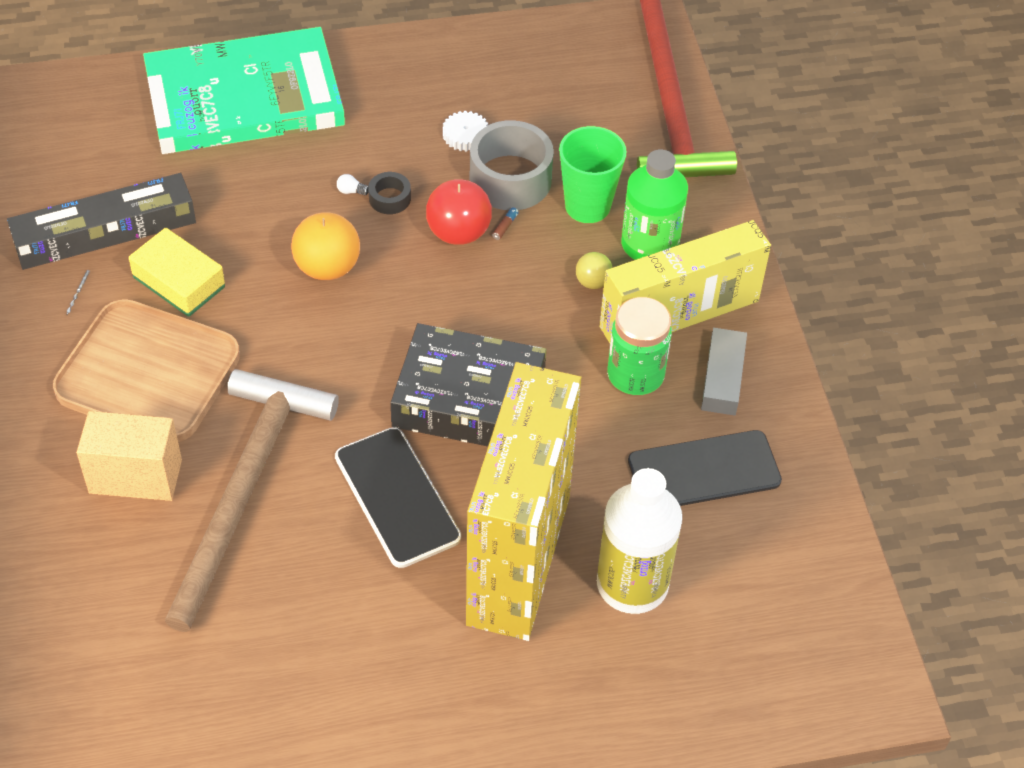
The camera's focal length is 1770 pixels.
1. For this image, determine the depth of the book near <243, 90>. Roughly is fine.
Approximately 7 feet.
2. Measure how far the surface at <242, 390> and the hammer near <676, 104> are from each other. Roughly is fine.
Estimated: 2 feet.
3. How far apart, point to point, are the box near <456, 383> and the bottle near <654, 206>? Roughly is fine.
The distance is about 1 foot.
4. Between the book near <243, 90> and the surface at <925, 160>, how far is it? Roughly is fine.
approx 5 feet
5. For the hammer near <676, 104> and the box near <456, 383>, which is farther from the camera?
The hammer is the farther one.
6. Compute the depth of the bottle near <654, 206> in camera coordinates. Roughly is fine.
Estimated at 6 feet.
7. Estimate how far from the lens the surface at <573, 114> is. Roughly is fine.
Around 7 feet.
